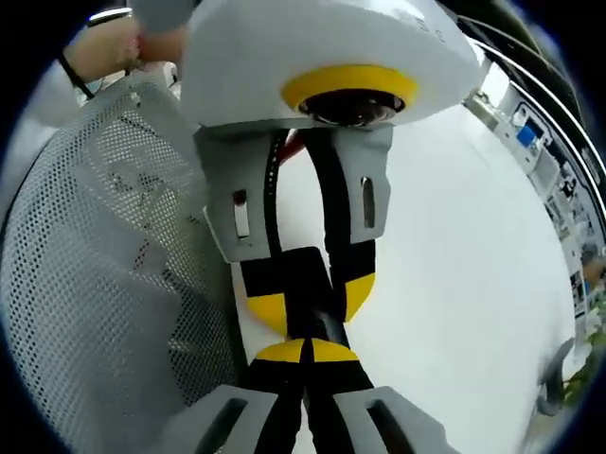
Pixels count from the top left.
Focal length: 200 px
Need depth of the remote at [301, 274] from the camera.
0.140 m, roughly.
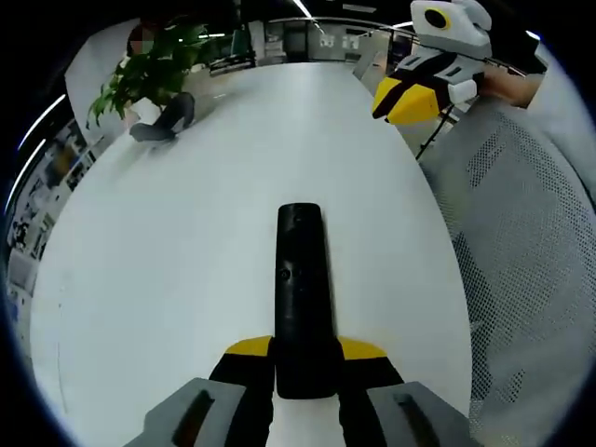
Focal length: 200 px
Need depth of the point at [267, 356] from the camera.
0.083 m, roughly.
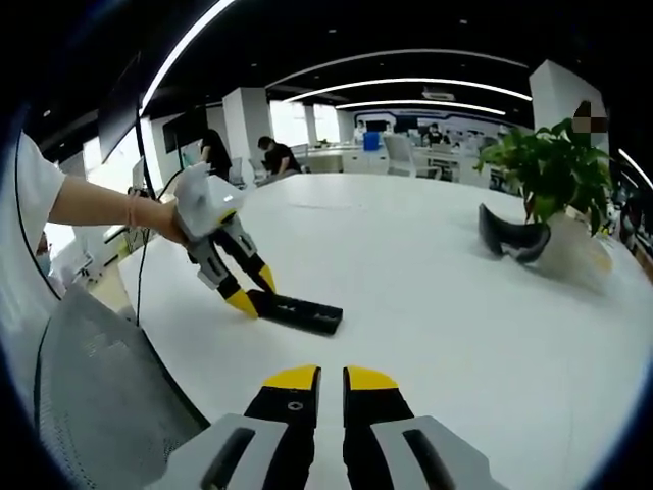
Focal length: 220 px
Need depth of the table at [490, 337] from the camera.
0.196 m, roughly.
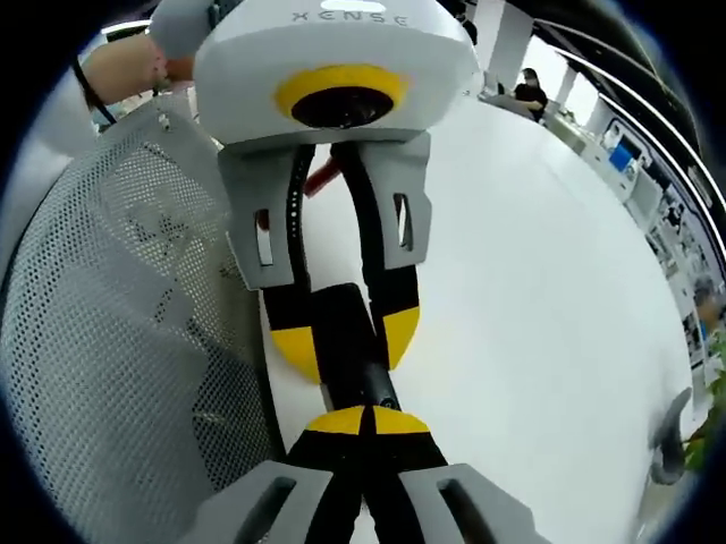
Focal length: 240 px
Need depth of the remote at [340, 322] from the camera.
0.143 m, roughly.
